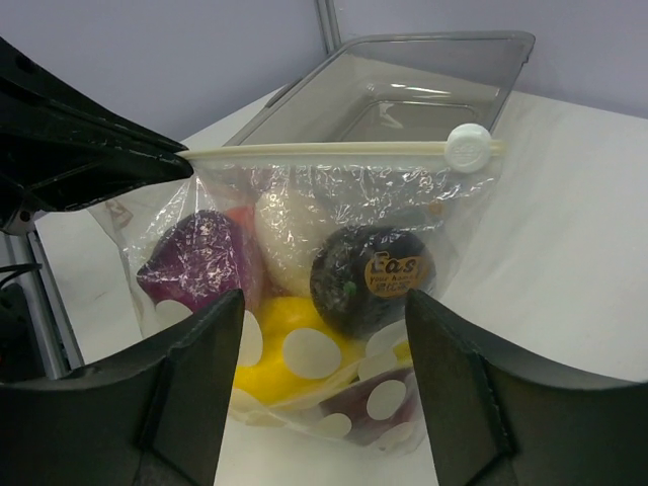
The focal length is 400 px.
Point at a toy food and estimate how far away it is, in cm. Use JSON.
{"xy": [368, 265], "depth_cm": 17.7}
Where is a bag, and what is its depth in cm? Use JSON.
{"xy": [325, 230], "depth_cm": 18.7}
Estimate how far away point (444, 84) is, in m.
0.65
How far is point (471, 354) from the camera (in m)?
0.09
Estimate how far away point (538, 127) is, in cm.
54.5
